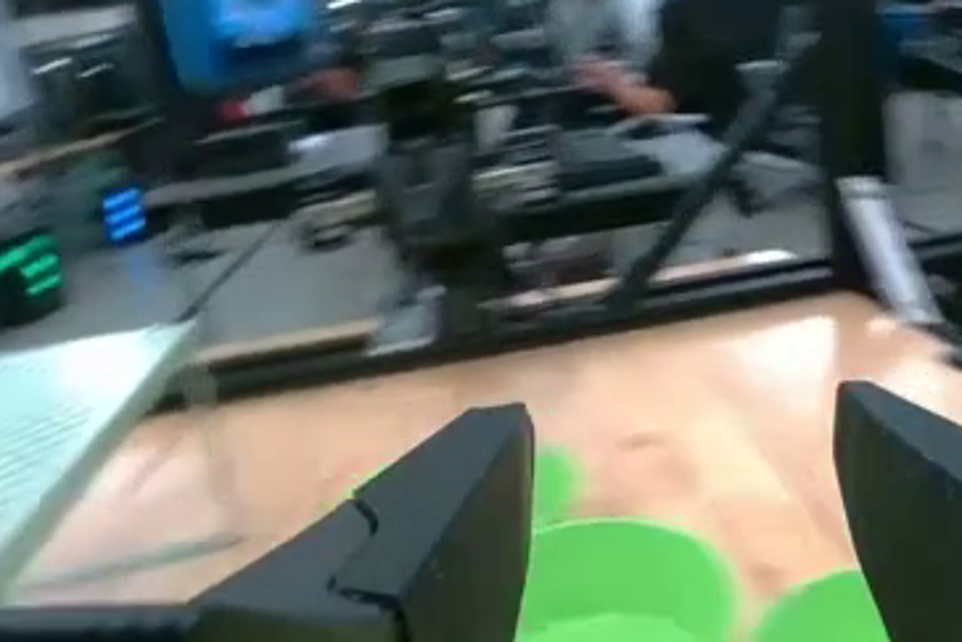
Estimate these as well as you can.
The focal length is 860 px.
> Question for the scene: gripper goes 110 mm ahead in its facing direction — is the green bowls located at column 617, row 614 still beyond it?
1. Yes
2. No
1
